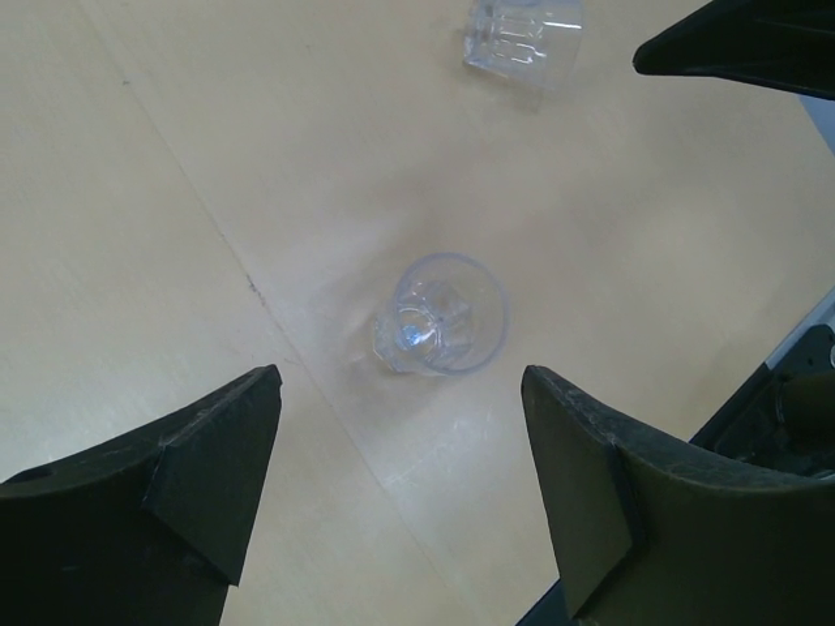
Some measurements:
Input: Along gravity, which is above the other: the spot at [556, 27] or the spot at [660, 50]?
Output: The spot at [660, 50] is higher.
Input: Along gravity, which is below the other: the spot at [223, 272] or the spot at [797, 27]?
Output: The spot at [223, 272] is lower.
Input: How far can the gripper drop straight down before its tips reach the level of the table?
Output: I'd estimate 0.158 metres.
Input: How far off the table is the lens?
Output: It's 0.300 metres up.
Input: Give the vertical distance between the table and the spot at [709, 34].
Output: Its height is 0.200 metres.
